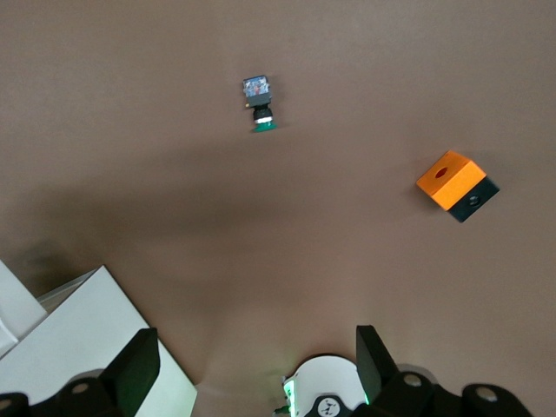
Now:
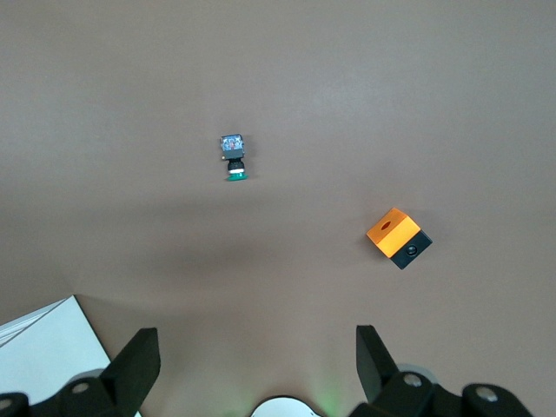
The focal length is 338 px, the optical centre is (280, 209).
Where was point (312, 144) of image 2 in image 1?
[351, 81]
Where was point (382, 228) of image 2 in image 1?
[437, 176]
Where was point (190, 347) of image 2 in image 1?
[228, 311]
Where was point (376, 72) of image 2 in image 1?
out of view
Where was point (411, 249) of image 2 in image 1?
[473, 199]
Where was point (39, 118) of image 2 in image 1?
[35, 75]
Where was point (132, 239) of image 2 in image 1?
[156, 204]
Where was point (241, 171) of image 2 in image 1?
[269, 120]
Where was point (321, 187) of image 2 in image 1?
[362, 132]
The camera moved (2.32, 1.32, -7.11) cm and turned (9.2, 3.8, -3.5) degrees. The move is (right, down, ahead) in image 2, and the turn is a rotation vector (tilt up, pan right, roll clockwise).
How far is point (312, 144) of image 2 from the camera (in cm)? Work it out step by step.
In image 1: (351, 81)
Lens distortion: small
Without the rotation = (351, 81) rotated by (-9.2, -3.8, 3.5) degrees = (331, 145)
Parallax in x = 331 - 312 = 19 px
Pixels from centre = 331 - 280 = 51 px
Depth = (focal length * move right - pixels from centre * move ahead) / parallax = (338 * 2.32 - 51 * (-7.11)) / 19 = (784.16 - (-362.61)) / 19 = 1146.77 / 19 = 60.4 cm
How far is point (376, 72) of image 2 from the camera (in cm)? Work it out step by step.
In image 1: out of view, so can't triangulate
Estimated depth: about 57.4 cm
